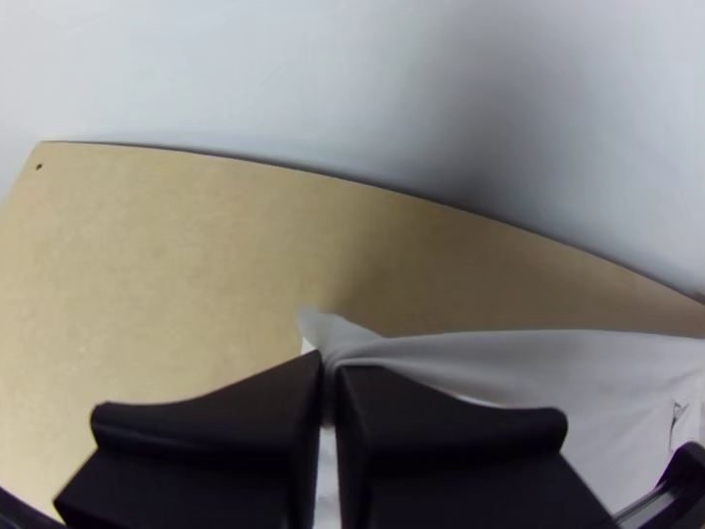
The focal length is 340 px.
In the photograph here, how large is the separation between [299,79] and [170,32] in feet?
0.269

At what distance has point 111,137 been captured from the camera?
20.0 centimetres

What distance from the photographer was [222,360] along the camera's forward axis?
16.7 cm

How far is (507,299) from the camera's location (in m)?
0.225

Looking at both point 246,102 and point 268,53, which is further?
point 246,102

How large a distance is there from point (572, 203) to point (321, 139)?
0.731 ft

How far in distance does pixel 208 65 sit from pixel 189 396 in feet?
0.615

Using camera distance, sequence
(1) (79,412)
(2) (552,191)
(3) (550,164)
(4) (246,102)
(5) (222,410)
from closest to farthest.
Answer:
1. (5) (222,410)
2. (1) (79,412)
3. (4) (246,102)
4. (3) (550,164)
5. (2) (552,191)

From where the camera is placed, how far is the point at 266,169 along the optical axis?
21.8cm

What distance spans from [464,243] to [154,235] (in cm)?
20.8

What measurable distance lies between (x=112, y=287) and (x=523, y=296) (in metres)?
0.277

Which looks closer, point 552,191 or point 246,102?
point 246,102

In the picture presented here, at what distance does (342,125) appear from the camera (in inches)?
8.13

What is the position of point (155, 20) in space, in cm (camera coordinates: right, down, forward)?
(-10.4, -13.5, 12.4)

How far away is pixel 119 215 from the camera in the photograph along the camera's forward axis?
7.13 inches

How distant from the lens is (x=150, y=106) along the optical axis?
0.183 meters

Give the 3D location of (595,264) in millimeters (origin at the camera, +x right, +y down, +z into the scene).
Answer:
(239, -1, 268)

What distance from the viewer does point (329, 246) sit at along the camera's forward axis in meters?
0.207

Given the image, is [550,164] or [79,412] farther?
[550,164]

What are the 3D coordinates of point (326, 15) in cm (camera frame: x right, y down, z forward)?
(-1.0, -12.5, 13.5)

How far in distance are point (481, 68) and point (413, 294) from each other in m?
0.142

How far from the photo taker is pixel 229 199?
0.667 ft

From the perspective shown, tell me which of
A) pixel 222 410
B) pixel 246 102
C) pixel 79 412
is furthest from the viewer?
pixel 246 102
